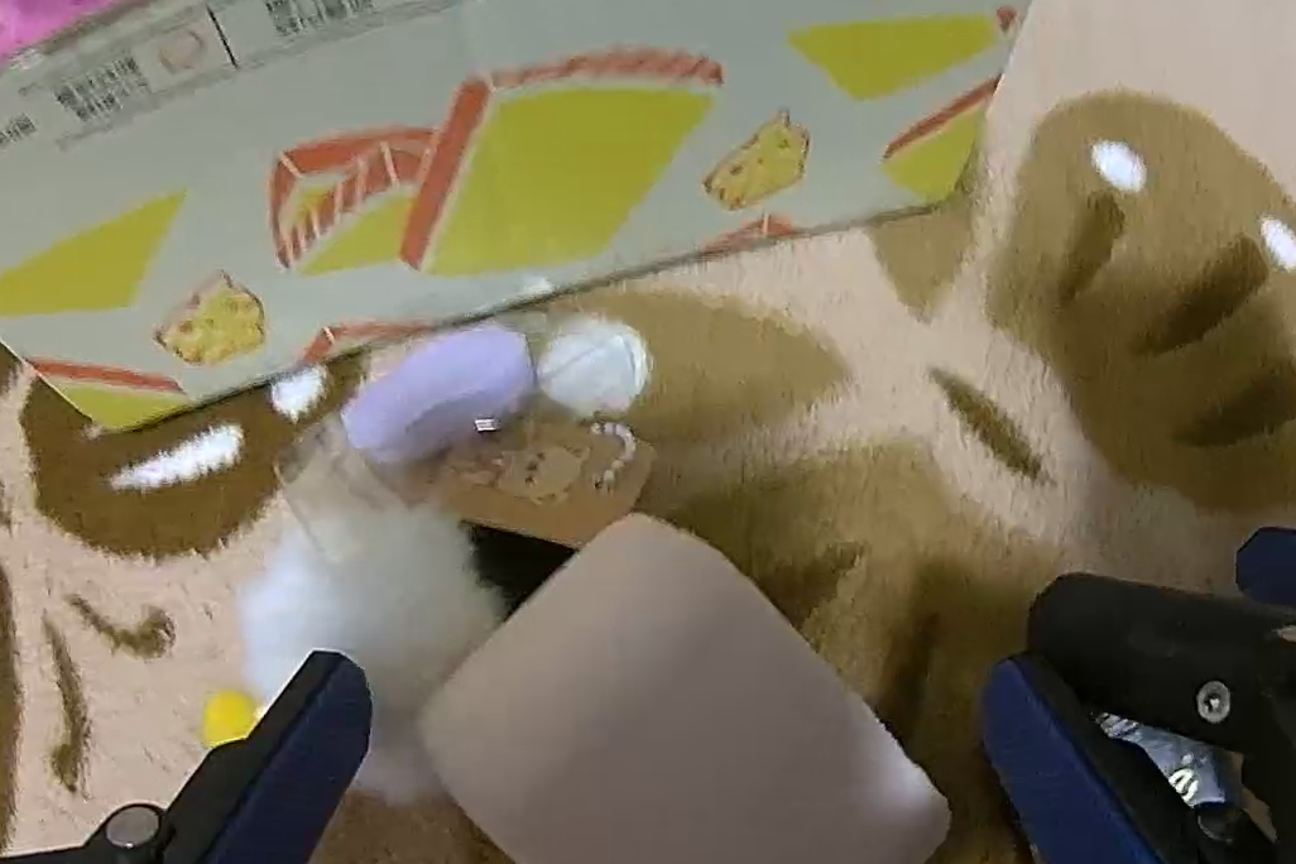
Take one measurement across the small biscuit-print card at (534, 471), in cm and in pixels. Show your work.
Real span ≈ 3.9 cm
Edges: (450, 451), (636, 496)
Apparent span = √((636 − 450)² + (496 − 451)²) = 191 px
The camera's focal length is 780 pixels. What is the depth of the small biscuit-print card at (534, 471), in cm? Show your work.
Distance = focal length × real span ÷ apparent span = 780 × 3.9 ÷ 191 = 15.9 cm
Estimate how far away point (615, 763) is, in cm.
9.8
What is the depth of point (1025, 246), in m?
0.202
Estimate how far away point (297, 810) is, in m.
0.082
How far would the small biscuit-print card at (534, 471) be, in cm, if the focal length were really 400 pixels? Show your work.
Distance = focal length × real span ÷ apparent span = 400 × 3.9 ÷ 191 = 8.2 cm
